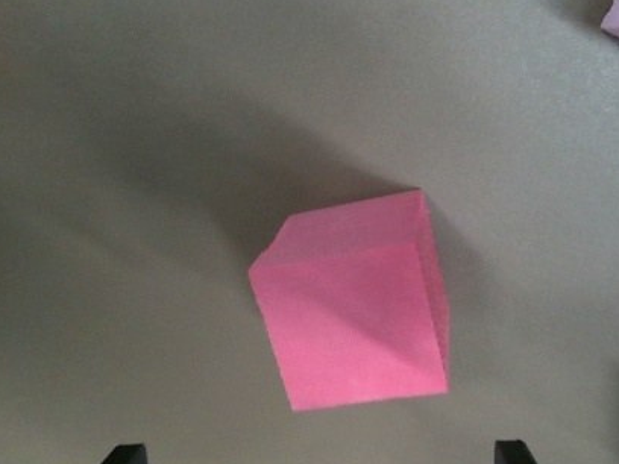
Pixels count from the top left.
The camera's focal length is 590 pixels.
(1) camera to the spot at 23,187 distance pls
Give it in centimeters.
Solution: About 27.6 centimetres.
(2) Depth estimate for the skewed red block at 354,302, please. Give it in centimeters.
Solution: About 19.7 centimetres.
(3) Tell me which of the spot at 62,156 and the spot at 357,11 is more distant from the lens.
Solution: The spot at 62,156.
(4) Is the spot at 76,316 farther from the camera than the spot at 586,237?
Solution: Yes.
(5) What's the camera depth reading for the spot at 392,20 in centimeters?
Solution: About 21.8 centimetres.
